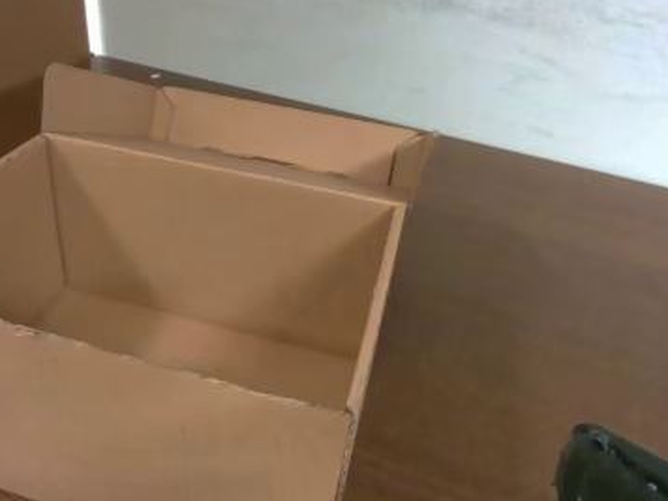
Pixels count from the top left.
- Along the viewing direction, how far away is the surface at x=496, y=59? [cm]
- 57.5cm or so.
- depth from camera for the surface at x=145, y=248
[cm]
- Roughly 33.0cm from the viewpoint.
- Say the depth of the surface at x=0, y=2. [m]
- That's 0.578m.
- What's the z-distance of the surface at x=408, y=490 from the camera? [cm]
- It's 27.5cm away.
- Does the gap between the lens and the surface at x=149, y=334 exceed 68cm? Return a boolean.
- false
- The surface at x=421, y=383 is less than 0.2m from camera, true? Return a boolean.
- false
